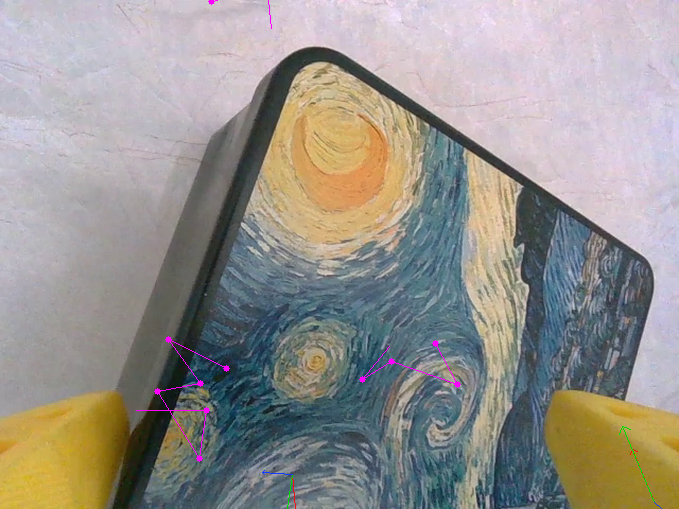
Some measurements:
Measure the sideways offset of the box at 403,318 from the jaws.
1.8 centimeters right
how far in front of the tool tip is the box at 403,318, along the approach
approximately 2.5 centimeters
